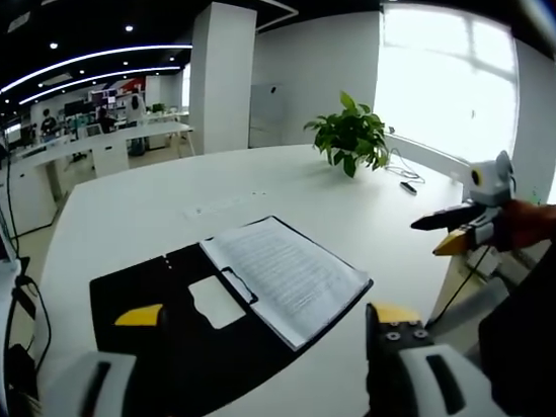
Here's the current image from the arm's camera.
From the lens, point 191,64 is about 8.0 feet away.
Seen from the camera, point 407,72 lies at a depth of 5.7 feet.
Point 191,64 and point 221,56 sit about 1.9 feet from each other.
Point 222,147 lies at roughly 9.6 feet from the camera.
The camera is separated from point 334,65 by 7.7 feet.
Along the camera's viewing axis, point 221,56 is 7.3 feet out.
